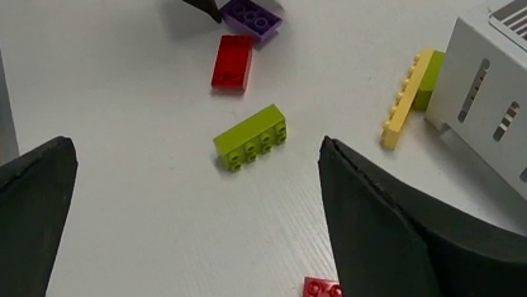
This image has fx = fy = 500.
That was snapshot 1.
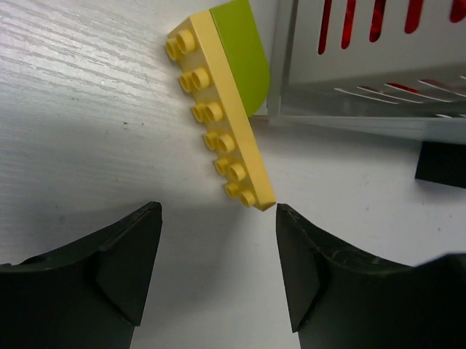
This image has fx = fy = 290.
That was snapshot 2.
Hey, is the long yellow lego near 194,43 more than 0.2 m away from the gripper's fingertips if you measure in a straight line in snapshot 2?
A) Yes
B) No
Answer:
B
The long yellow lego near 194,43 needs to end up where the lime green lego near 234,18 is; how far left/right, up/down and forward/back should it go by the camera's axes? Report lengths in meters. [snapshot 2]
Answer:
right: 0.016 m, up: 0.011 m, forward: 0.002 m
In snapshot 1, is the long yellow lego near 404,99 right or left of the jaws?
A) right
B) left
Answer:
A
